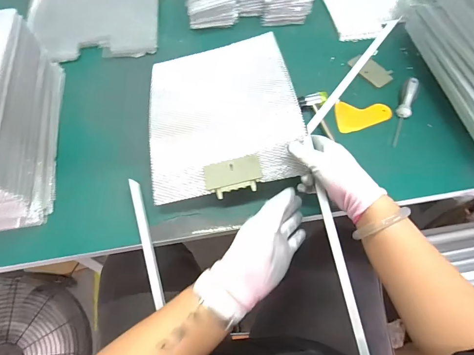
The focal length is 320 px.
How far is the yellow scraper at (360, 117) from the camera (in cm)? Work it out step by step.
Edges: (334, 115), (393, 115)
True span across the view ~ 10.9 cm
Span in pixels = 393 - 334 = 59 px
Distance = focal length * true span / span in pixels = 320 * 10.9 / 59 = 59.1 cm
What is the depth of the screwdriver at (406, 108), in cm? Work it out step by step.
Edges: (414, 77), (393, 147)
True span across the view ~ 13.2 cm
Span in pixels = sqrt((414 - 393)**2 + (147 - 77)**2) = 73 px
Distance = focal length * true span / span in pixels = 320 * 13.2 / 73 = 57.9 cm
